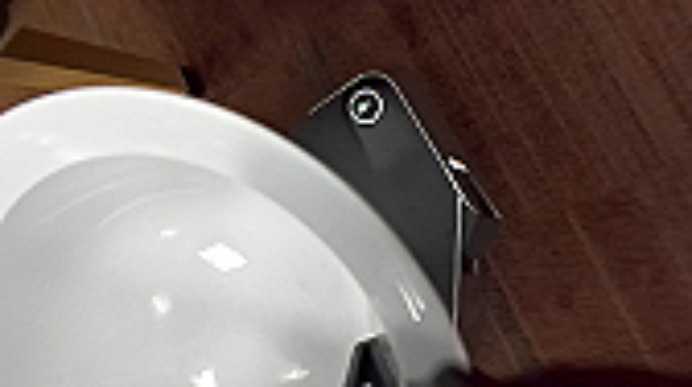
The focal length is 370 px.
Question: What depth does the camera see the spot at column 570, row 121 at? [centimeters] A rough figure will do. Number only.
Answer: 70

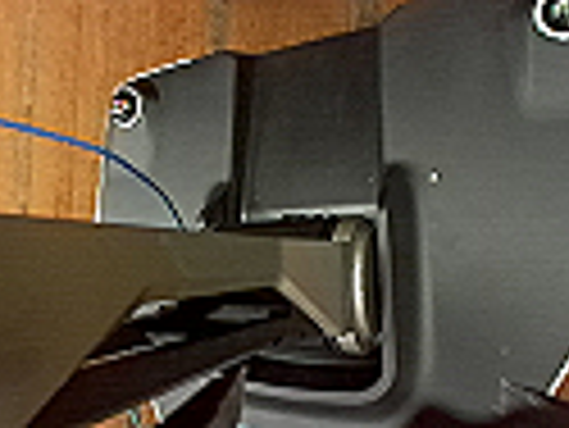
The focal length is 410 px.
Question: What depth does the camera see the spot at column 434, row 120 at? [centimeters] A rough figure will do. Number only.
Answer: 39

